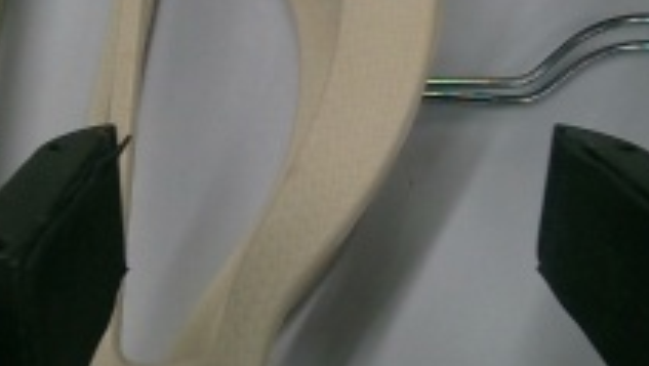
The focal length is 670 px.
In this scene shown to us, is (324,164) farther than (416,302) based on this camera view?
No

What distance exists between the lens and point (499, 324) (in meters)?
0.14

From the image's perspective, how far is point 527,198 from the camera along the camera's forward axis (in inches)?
5.83

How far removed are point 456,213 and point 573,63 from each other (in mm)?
45

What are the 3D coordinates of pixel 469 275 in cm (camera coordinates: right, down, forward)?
(3.0, 1.9, 14.4)

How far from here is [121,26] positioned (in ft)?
0.57

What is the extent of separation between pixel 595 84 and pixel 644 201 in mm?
78

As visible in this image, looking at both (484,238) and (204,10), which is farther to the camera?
(204,10)

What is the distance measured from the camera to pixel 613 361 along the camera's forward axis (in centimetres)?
9.1

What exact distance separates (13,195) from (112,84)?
99 mm

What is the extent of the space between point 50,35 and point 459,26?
111 millimetres

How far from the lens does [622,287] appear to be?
0.289ft

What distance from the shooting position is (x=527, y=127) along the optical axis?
0.503ft

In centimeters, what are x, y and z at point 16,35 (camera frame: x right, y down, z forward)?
(-8.8, -4.2, 18.1)

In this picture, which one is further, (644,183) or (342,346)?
(342,346)

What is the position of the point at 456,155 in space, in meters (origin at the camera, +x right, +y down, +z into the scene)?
(0.029, -0.006, 0.153)

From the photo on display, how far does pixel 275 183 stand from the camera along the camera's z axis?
0.511ft

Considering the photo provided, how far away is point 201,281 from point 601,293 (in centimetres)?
8.6

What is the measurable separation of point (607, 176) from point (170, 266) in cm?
9.7

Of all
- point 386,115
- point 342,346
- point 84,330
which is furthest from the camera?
point 342,346

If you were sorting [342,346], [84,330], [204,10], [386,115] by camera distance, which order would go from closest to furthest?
1. [84,330]
2. [386,115]
3. [342,346]
4. [204,10]

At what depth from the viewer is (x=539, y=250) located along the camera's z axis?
117mm

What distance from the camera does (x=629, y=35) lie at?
15.8cm
